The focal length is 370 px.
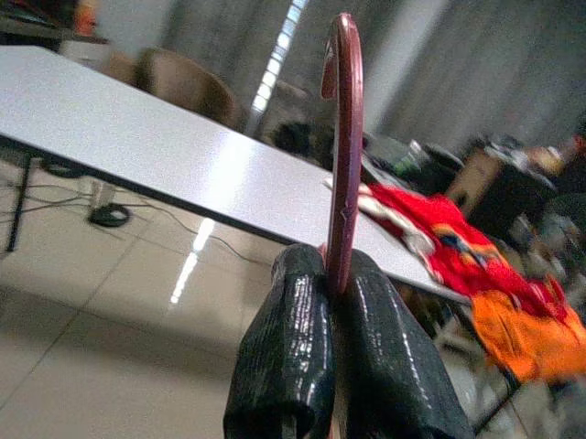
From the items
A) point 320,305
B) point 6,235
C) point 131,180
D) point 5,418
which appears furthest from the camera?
point 6,235

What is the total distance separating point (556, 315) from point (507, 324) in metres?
0.148

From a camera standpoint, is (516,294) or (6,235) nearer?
(516,294)

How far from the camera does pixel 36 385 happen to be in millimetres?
918

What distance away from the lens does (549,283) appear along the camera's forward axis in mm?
948

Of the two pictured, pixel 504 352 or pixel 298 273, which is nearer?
pixel 298 273

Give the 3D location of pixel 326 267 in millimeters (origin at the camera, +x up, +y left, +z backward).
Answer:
(-10, -6, -75)

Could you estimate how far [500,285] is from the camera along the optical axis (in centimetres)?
88.2

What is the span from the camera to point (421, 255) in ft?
3.144

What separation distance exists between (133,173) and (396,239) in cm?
69.4

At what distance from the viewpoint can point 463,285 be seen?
881 millimetres

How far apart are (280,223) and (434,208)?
63.3 centimetres

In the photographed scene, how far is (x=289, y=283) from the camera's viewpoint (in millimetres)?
70

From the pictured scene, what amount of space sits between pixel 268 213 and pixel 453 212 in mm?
697

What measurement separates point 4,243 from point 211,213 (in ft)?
3.417

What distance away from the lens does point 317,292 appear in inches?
2.72

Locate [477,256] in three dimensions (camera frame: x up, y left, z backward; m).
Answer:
(-0.100, -0.496, -1.005)

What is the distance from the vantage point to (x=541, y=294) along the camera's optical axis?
915 millimetres

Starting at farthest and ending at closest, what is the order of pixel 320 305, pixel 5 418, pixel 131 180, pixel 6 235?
pixel 6 235, pixel 5 418, pixel 131 180, pixel 320 305

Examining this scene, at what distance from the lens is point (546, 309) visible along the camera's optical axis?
35.83 inches

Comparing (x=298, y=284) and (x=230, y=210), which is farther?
(x=230, y=210)

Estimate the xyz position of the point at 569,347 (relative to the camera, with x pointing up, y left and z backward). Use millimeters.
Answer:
(-318, -684, -918)
